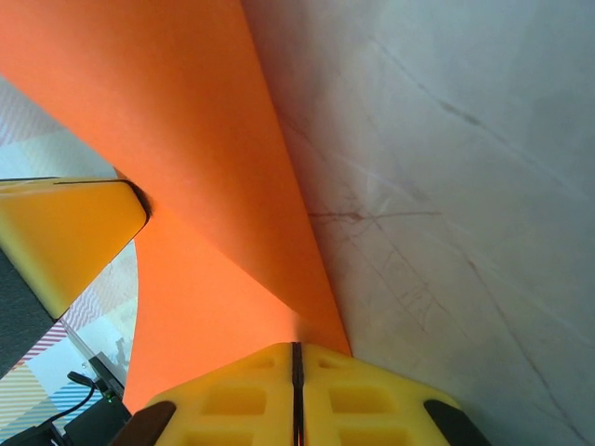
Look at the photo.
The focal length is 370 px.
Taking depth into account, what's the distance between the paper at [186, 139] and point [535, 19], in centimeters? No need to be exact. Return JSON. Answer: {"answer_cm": 5}
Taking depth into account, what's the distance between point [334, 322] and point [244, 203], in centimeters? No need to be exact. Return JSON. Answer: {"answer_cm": 3}
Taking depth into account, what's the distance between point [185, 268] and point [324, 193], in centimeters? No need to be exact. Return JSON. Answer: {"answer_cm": 7}
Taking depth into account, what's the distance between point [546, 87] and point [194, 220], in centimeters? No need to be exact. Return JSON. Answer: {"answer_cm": 6}
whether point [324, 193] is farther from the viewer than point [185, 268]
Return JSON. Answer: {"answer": false}
